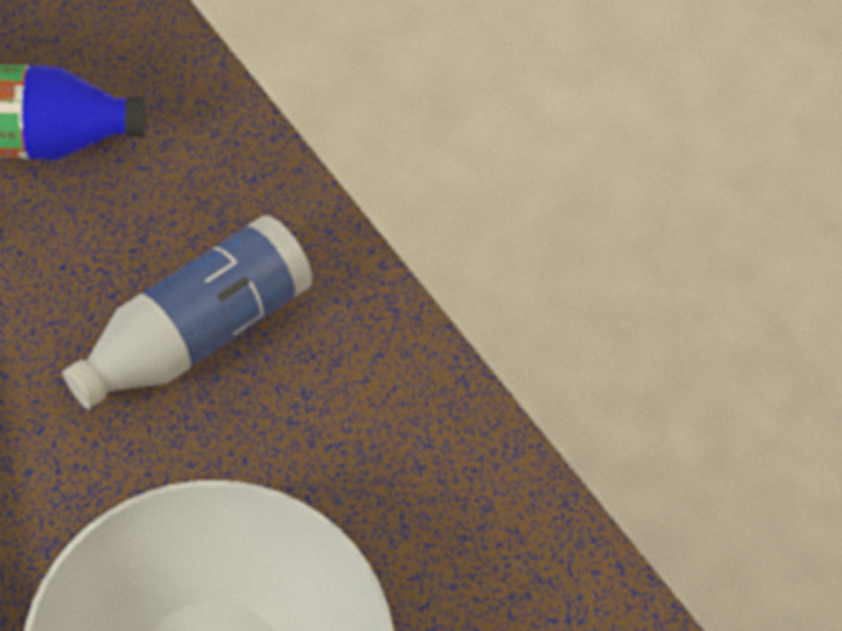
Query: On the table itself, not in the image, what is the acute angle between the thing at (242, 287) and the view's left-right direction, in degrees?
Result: 42°
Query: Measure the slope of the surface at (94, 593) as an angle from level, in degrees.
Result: 44°
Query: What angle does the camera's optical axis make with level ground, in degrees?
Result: 57°
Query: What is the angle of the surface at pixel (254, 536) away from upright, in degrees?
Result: 46°
